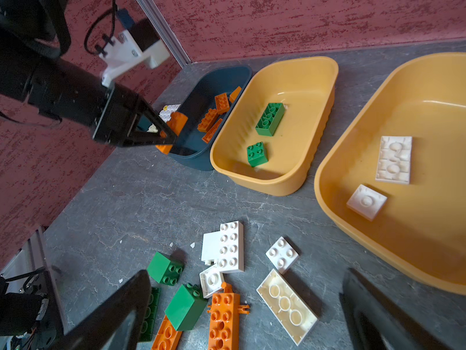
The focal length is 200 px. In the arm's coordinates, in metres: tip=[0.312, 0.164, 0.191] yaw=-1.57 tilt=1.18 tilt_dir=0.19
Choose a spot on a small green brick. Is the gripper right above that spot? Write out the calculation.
Small green brick: at (256, 151)
Spot straight below the gripper: (304, 314)
Gap right in the picture ≈ -0.040 m
Gap up in the picture ≈ 0.222 m
Picture right, in the arm's axes = (cos(yaw), sin(yaw)) = (cos(-1.57), sin(-1.57)) = (0.001, -1.000)
Picture up, in the arm's axes = (-sin(yaw), cos(yaw)) = (1.000, 0.001)
Move = gap right * picture right + gap up * picture up = -0.040 * (0.001, -1.000) + 0.222 * (1.000, 0.001) = (0.222, 0.040) m
Goal = tip + move = (0.312, 0.164) + (0.222, 0.040) = (0.534, 0.204) m
Distance to move = sqrt(0.222^2 + 0.040^2) = 0.226 m
Lined up (within 0.02 m)? 0.226 >= 0.02, so no
